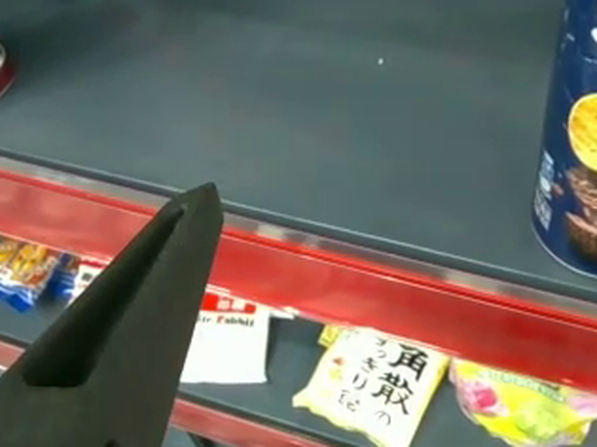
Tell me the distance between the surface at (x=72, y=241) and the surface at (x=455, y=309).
20.0cm
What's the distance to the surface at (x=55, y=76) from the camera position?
38.3cm
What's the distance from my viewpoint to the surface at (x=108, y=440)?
8.4cm
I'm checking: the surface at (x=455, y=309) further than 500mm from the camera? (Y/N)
N
